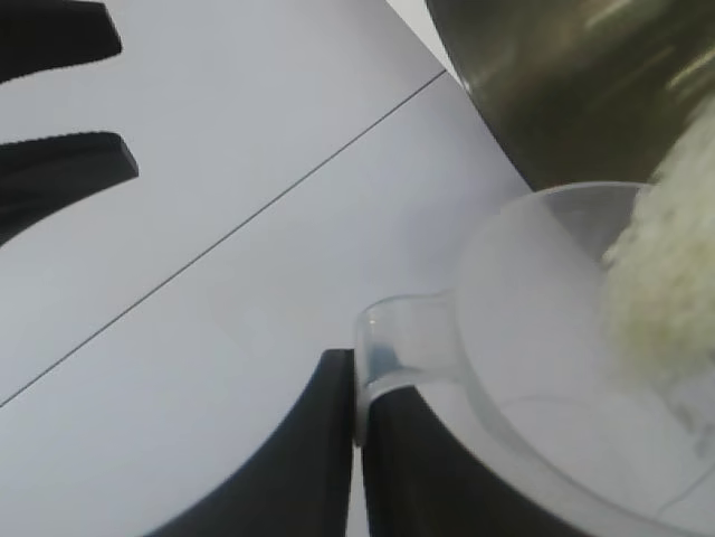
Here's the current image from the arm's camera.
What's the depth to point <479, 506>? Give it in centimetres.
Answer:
7 cm
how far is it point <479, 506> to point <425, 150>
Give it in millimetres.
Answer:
457 mm
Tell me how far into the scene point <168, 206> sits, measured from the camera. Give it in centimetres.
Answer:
51 cm
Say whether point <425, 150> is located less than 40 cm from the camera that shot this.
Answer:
no
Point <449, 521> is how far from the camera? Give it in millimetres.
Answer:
63 mm
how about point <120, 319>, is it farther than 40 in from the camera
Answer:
no
